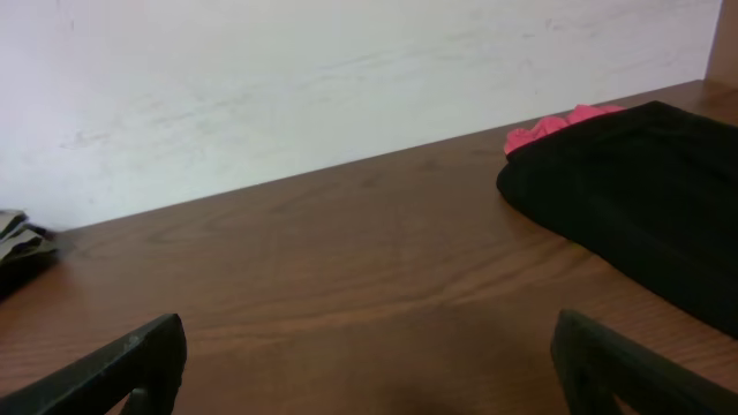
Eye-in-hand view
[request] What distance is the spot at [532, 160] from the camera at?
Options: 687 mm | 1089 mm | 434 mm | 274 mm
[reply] 434 mm
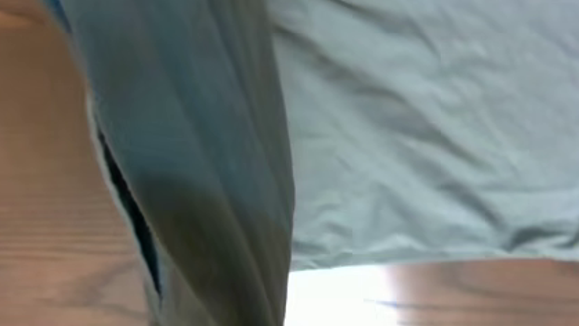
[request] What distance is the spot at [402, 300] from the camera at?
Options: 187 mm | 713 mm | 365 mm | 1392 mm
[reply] 365 mm
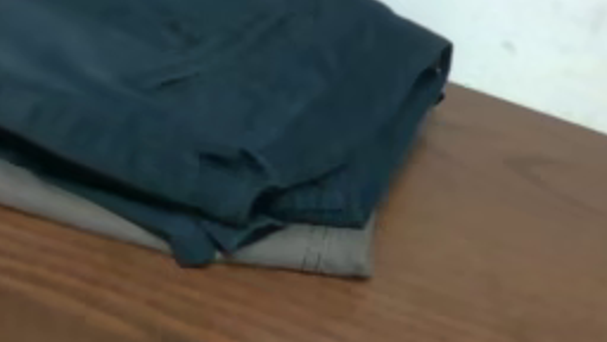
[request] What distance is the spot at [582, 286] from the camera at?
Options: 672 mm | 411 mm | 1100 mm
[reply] 411 mm
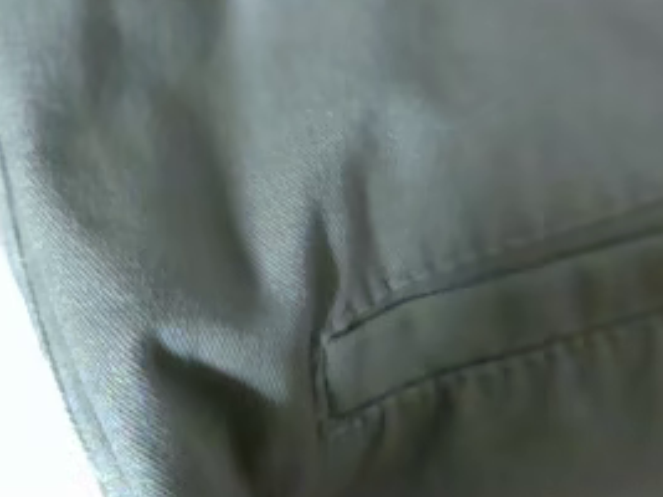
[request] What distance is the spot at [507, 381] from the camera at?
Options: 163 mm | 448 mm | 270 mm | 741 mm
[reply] 163 mm
